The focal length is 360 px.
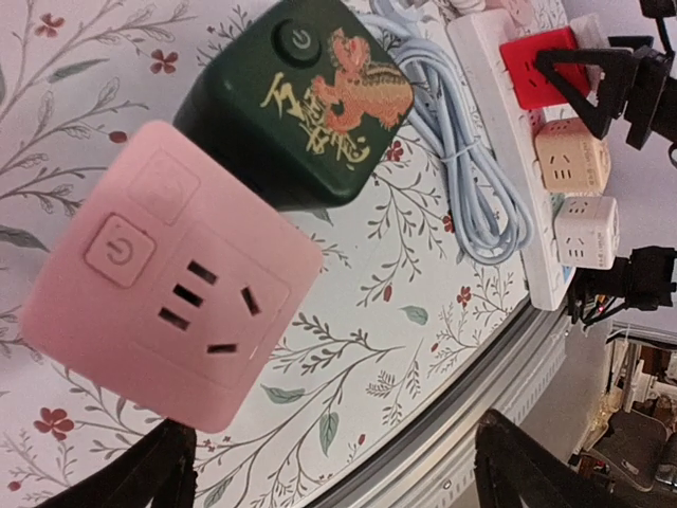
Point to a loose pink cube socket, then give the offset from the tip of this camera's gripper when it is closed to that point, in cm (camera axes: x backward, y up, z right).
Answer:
(169, 275), offset (1.9, 4.7, -3.7)

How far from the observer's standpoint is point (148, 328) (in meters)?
0.071

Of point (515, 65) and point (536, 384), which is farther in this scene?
point (536, 384)

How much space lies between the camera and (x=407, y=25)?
216 mm

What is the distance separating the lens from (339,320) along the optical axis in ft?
0.680

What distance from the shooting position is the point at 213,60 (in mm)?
80

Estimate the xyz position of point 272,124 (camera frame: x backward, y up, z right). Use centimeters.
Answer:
(-8.6, 3.1, -1.6)

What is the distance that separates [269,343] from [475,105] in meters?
0.272

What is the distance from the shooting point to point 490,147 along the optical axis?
290mm

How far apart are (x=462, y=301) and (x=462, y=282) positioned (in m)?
0.016

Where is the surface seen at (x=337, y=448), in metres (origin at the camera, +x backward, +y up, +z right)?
(-0.214, -0.131, 0.002)

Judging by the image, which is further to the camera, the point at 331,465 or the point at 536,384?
the point at 536,384

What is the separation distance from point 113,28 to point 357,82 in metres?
0.125

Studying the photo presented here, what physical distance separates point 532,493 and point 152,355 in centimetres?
9.1

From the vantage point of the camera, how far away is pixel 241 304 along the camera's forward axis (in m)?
0.084

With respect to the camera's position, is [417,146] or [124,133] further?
[417,146]

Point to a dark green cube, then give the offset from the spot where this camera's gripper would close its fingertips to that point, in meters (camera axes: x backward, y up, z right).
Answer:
[296, 101], offset (0.004, 0.091, -0.010)

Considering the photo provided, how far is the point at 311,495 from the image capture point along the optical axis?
20.5cm

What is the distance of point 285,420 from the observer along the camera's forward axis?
0.626 ft
